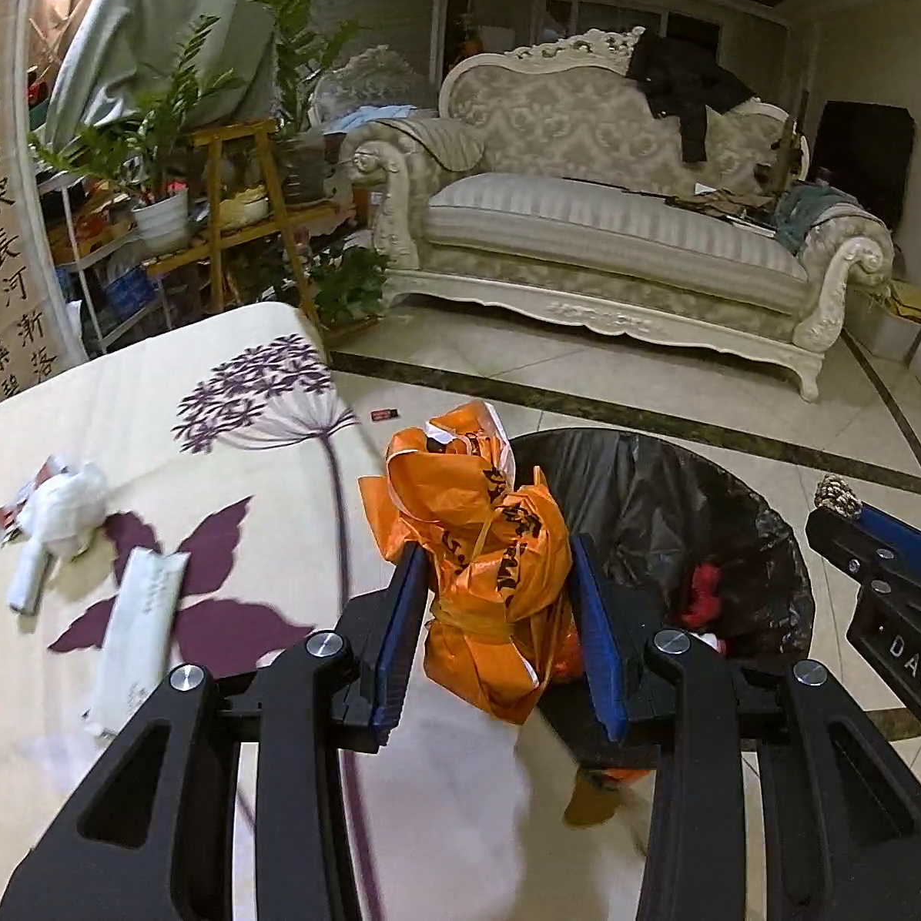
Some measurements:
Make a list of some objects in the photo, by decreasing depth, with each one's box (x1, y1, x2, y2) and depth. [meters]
- beige upholstered sofa: [343, 29, 893, 400], 1.404 m
- black jacket: [627, 30, 754, 163], 1.402 m
- green potted plant: [310, 245, 390, 333], 1.331 m
- black trash bin: [512, 428, 815, 768], 0.372 m

